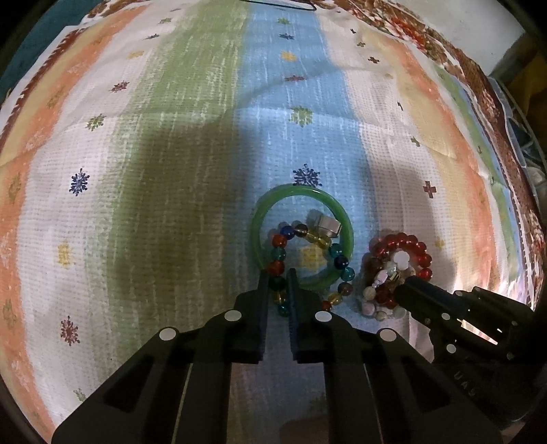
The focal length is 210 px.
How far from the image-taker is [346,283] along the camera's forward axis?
0.439ft

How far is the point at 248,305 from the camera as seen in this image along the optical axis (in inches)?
3.33

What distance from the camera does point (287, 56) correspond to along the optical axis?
7.39 inches

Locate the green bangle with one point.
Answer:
(301,240)

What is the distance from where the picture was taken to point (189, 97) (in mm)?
148

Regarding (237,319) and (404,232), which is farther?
(404,232)

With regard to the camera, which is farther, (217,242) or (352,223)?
(352,223)

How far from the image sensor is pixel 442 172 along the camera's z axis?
0.196 m

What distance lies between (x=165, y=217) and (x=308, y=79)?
191 millimetres

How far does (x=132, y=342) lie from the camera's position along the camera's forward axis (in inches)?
3.74

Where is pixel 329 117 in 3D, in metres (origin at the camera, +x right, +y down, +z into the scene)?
(0.048, -0.099, 0.171)

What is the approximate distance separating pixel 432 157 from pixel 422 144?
2.1 cm

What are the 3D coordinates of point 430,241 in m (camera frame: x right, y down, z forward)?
(0.151, 0.016, 0.167)

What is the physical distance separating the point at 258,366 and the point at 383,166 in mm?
191

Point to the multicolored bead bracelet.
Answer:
(309, 265)

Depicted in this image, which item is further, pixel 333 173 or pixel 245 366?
pixel 333 173

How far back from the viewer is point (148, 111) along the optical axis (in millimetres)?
136

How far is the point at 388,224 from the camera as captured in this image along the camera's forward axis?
159 mm

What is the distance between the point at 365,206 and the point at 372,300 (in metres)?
0.074
